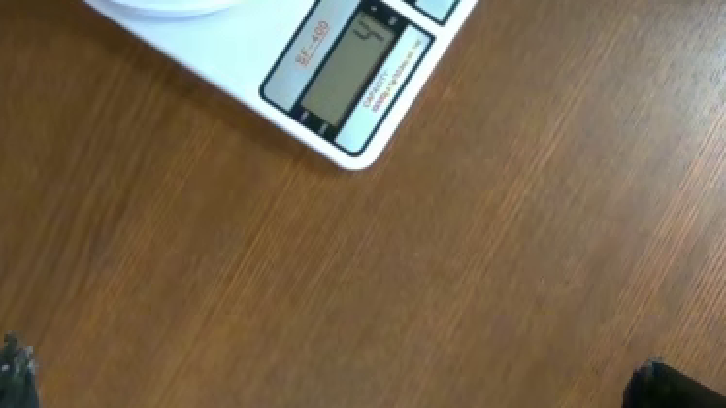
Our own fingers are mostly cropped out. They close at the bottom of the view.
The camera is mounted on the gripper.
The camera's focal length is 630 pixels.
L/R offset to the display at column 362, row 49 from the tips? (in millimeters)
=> right: 11mm
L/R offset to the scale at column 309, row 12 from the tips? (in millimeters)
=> left: 13mm
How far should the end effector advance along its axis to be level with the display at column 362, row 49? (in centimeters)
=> 21.5cm
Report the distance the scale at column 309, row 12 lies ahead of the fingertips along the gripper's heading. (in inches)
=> 8.7in
